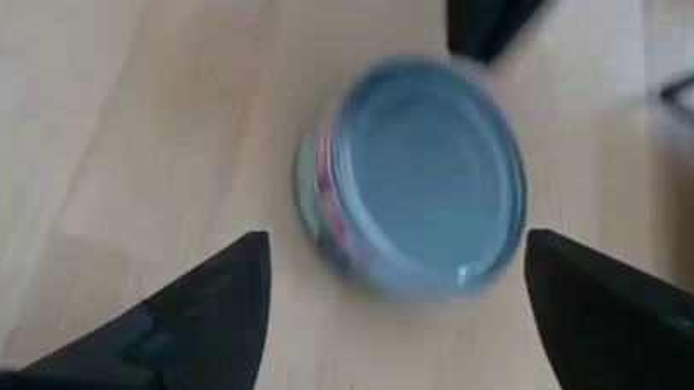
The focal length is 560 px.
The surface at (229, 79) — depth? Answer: 19.8 centimeters.
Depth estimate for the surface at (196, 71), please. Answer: 19.2 centimeters.
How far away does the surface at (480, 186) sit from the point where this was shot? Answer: 20.1 centimeters.
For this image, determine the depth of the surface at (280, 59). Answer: 21.1 centimeters.
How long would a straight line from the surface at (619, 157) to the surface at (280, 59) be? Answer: 20.5 centimeters.
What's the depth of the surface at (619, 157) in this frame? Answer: 31.1 centimeters.
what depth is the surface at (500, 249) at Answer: 19.7 centimeters.
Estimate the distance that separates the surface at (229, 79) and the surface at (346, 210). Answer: 6.6 centimeters.
